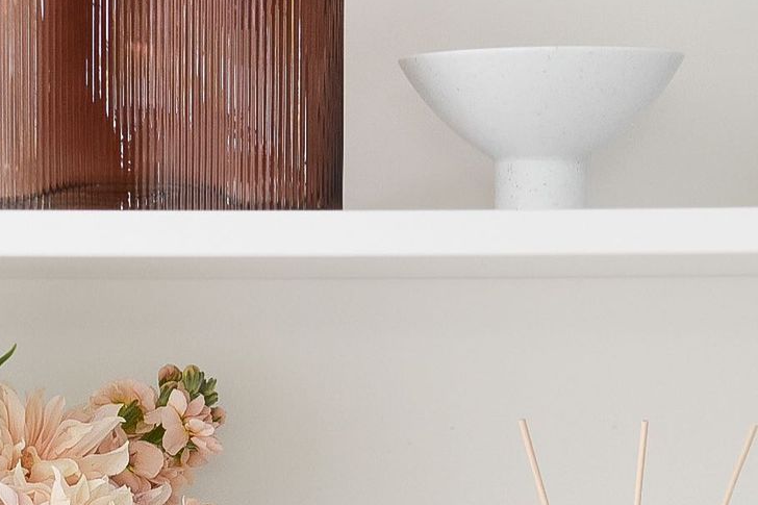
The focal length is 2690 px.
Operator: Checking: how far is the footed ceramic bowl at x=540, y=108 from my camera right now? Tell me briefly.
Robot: Its depth is about 4.3 feet.
